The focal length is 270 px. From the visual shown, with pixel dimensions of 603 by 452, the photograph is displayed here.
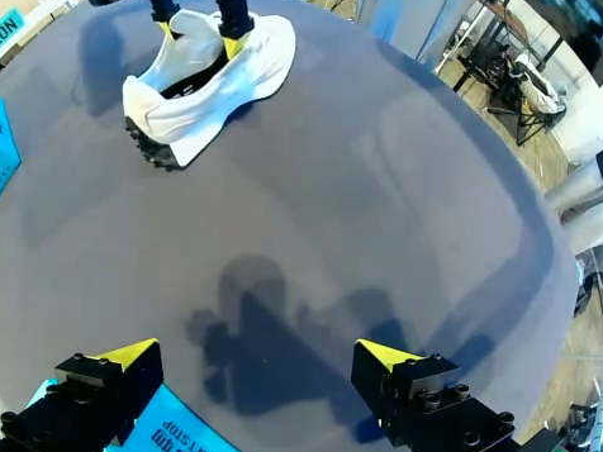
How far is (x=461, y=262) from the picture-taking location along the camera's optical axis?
0.309 m

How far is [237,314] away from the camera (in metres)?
0.258

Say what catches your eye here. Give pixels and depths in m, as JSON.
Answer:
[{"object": "shoe", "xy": [217, 90], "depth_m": 0.253}]

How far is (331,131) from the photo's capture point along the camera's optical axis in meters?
0.333

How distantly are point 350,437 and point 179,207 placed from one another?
0.335 metres

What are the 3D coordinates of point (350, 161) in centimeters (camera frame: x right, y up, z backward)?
(6.2, 8.0, -32.4)

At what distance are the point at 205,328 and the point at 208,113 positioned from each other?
0.784 ft

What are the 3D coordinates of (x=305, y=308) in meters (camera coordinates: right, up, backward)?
(0.006, -0.085, -0.269)

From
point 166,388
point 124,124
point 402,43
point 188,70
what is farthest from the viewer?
point 402,43

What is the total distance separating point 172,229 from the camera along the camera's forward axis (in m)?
0.273

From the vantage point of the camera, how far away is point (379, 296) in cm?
28.3

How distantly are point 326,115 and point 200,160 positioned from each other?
0.174 metres

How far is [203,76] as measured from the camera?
27.6 centimetres

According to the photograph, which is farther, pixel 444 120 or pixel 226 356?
pixel 444 120

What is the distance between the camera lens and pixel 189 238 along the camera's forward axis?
10.76 inches

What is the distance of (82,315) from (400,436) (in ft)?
1.116

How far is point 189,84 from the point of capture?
27.0 cm

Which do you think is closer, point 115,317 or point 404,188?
point 115,317
